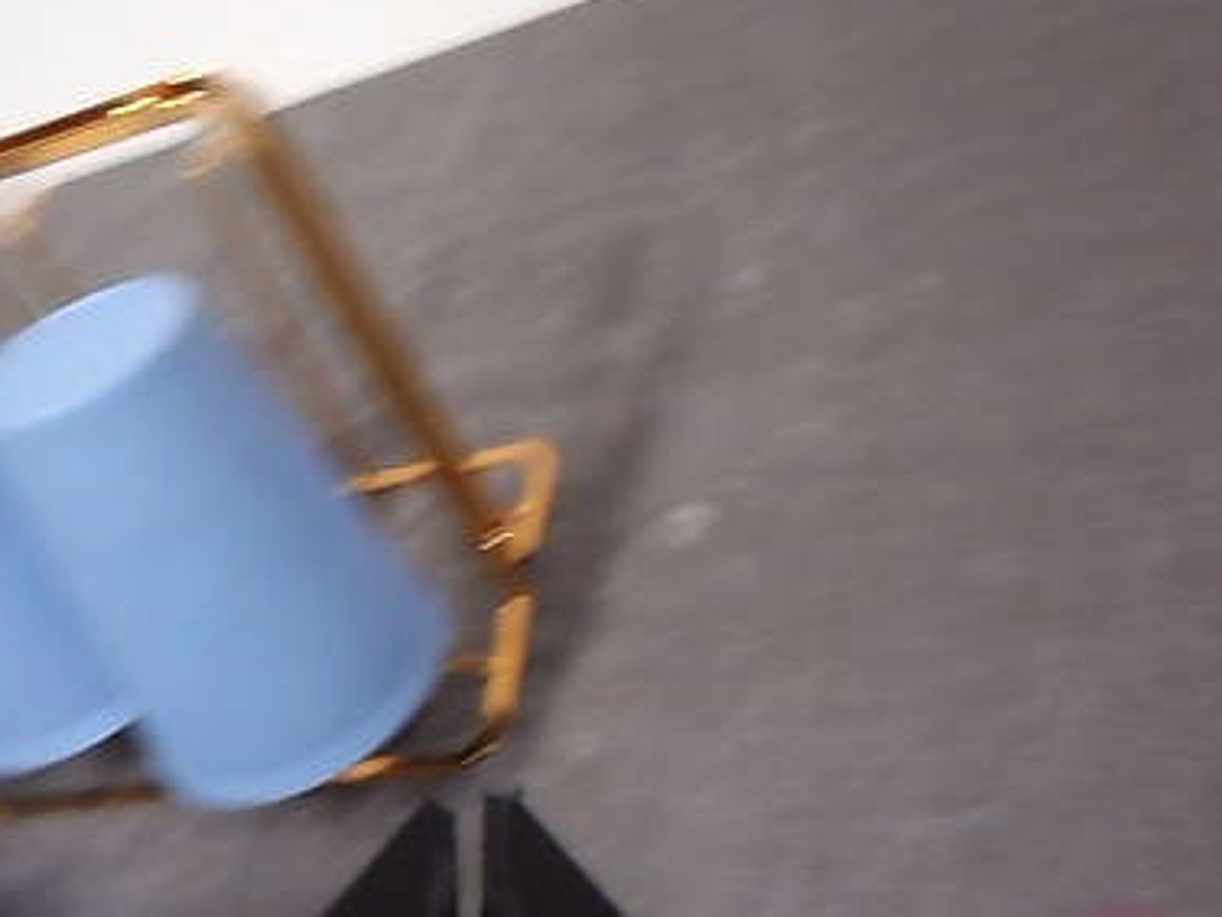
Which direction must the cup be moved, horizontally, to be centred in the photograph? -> right
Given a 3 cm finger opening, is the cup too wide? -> yep
